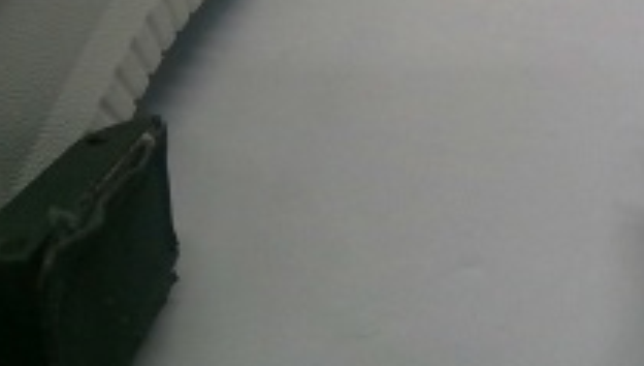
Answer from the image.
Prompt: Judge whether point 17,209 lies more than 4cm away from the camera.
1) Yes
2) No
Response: 1

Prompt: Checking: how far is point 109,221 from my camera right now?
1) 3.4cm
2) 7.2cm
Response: 2

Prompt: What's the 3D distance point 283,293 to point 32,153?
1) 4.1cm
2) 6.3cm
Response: 1

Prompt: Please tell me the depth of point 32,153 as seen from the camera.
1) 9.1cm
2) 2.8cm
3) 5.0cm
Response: 1

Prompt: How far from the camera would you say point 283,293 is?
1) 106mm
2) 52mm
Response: 1

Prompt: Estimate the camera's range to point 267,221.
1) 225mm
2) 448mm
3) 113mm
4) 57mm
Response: 3

